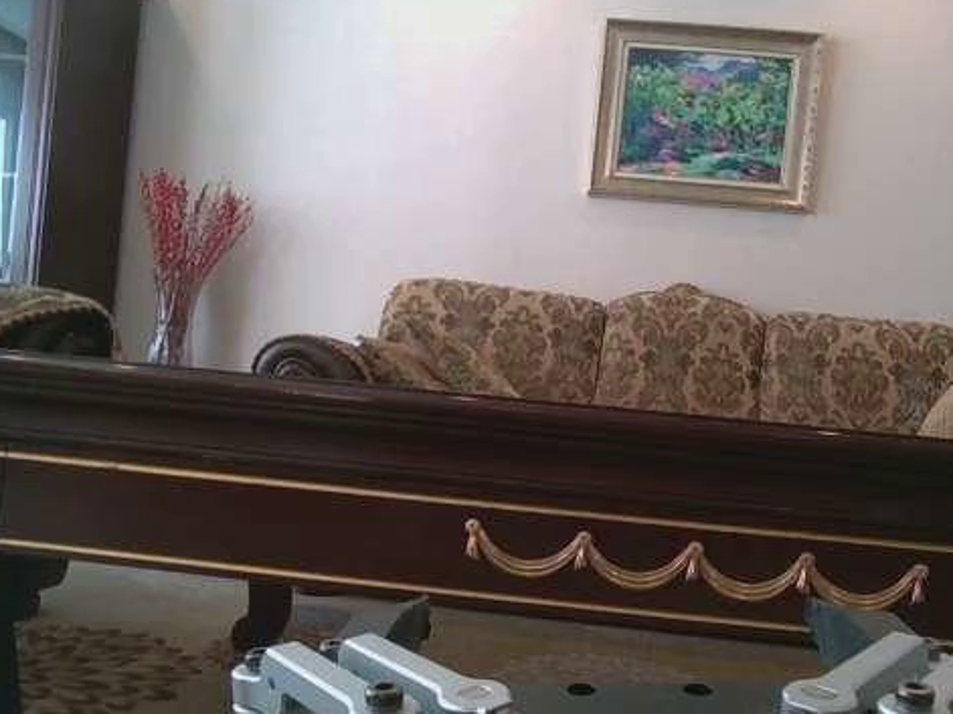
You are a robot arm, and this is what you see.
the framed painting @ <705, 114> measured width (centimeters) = 78.1
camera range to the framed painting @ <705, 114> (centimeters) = 284.1
